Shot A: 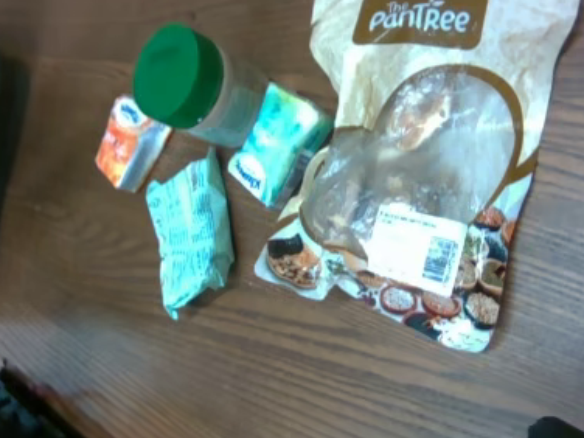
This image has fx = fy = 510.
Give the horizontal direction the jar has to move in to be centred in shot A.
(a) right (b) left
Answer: a
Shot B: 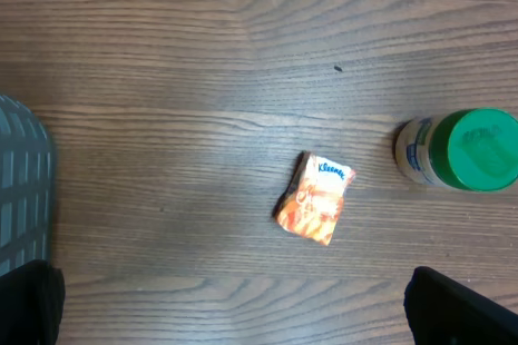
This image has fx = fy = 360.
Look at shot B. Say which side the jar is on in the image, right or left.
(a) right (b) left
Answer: a
